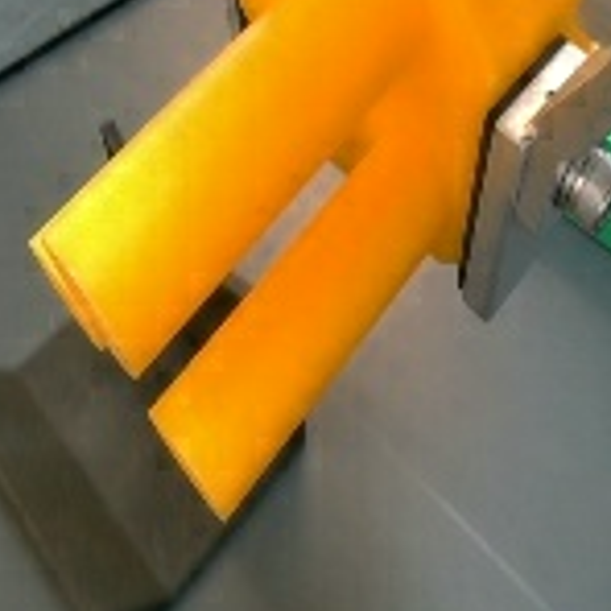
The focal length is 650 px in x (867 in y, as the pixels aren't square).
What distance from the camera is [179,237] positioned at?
0.102m

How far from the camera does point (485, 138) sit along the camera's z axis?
118 mm

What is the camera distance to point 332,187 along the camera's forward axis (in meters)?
0.374

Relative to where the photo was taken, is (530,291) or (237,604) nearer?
(237,604)

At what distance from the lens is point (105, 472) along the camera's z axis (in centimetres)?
28.5

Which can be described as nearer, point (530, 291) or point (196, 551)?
point (196, 551)

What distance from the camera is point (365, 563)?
0.883ft

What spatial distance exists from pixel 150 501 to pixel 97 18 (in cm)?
29.5

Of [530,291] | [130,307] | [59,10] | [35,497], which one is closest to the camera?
[130,307]

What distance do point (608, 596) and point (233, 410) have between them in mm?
211

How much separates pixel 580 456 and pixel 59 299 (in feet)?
0.862

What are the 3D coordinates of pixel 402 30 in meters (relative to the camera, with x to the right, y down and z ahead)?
(0.017, -0.037, 0.112)

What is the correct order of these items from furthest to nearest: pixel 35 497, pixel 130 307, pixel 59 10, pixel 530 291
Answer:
pixel 59 10 > pixel 530 291 > pixel 35 497 > pixel 130 307

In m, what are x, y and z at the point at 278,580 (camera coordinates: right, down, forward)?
(-0.011, 0.084, 0.267)

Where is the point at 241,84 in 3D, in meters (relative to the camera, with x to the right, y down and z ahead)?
(-0.010, -0.027, 0.106)

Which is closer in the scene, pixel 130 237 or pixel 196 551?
pixel 130 237

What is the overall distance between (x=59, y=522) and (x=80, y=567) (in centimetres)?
1.9

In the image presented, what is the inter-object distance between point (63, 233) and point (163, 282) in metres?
0.016

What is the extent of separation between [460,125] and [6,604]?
240 millimetres

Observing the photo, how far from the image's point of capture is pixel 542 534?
271 millimetres

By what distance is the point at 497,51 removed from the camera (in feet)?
0.370

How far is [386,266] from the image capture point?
0.124 meters

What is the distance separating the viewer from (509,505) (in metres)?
0.278
